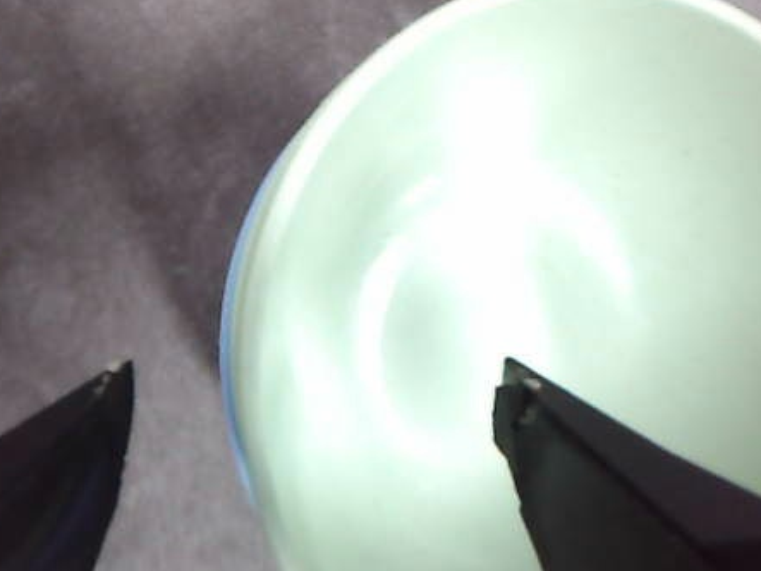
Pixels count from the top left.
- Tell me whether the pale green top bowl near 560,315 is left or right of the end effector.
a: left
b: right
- b
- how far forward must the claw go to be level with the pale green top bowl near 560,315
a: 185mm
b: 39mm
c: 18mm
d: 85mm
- d
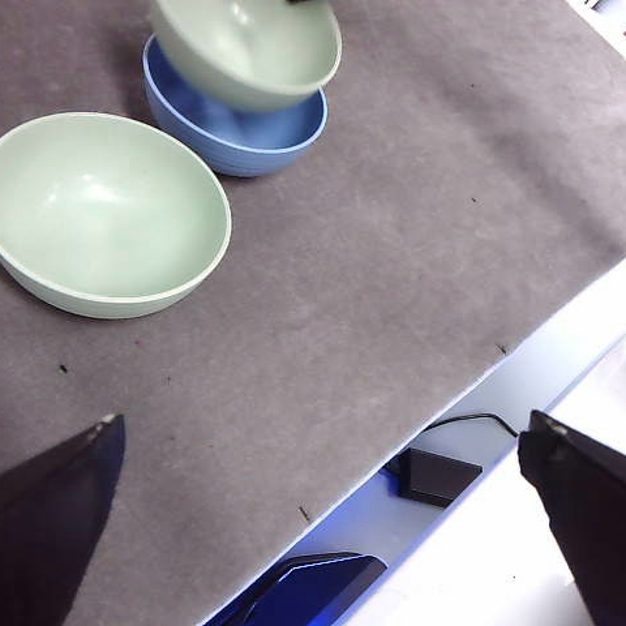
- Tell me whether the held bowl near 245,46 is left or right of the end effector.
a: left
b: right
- a
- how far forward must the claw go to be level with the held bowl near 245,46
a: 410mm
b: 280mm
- a
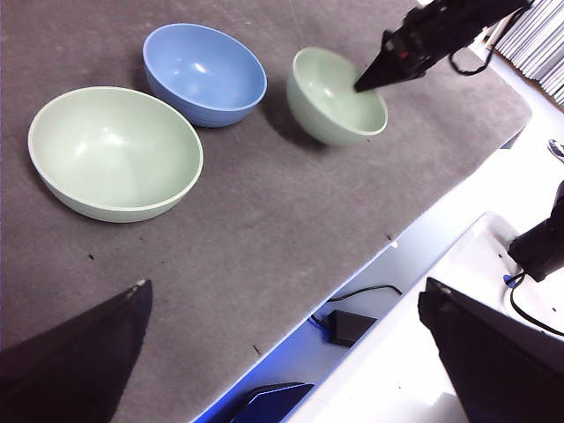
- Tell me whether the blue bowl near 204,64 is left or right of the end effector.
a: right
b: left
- b
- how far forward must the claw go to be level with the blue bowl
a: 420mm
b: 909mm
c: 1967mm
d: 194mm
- a
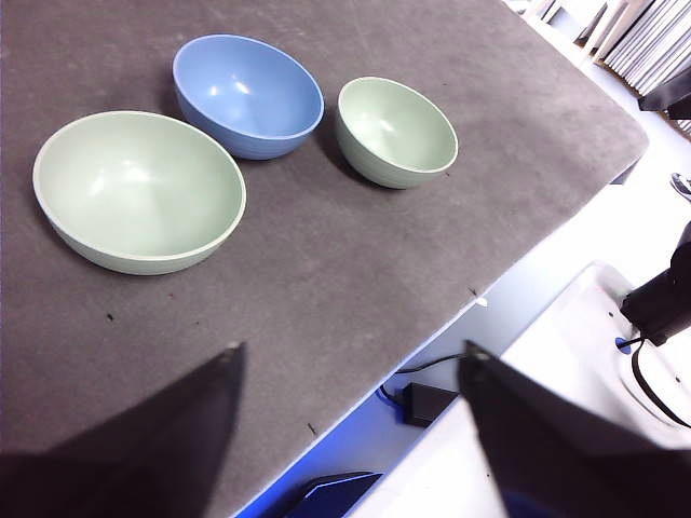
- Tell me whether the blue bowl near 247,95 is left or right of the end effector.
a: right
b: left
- b
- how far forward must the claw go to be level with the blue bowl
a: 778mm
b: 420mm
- b
